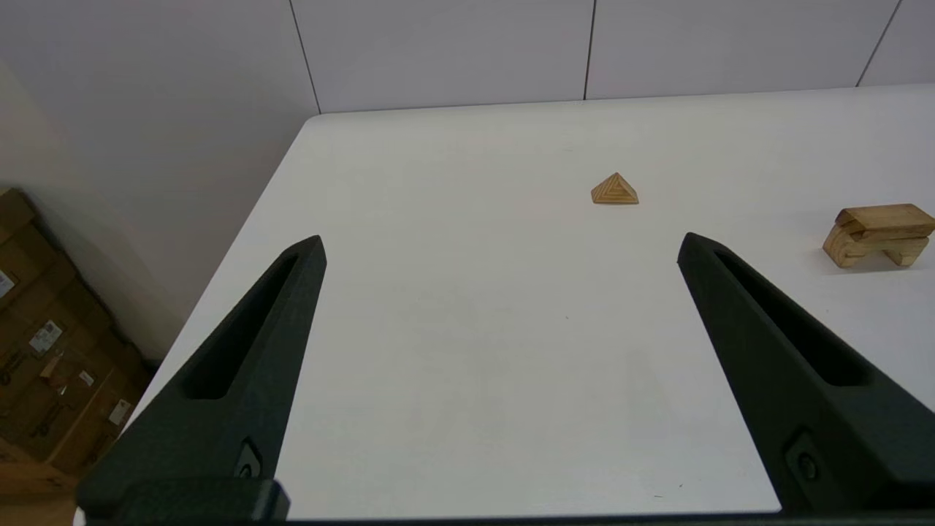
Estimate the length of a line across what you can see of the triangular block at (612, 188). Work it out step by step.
Real span ≈ 3.9 cm
Edges: (594, 188), (632, 188)
Span in pixels = 632 − 594 = 38 px
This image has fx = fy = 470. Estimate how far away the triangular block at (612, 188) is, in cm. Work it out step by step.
Depth = focal length × real span / span in pixels = 470 × 3.9 / 38 = 48.2 cm
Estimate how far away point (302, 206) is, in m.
0.517
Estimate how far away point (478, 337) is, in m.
0.371
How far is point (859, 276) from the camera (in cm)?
40.2
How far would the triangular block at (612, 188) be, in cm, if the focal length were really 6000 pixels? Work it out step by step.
Depth = focal length × real span / span in pixels = 6000 × 3.9 / 38 = 615.8 cm
